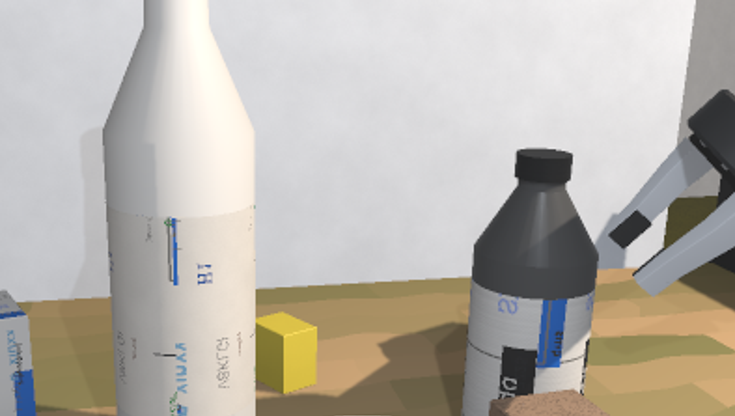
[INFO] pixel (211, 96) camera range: 473 millimeters
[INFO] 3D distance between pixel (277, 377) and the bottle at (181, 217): 196 millimeters
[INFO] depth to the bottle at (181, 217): 471 millimeters
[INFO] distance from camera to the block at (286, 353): 624 millimeters
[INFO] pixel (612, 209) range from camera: 1041 millimeters
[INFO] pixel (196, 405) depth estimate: 495 millimeters
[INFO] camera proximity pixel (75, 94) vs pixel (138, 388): pixel (138, 388)
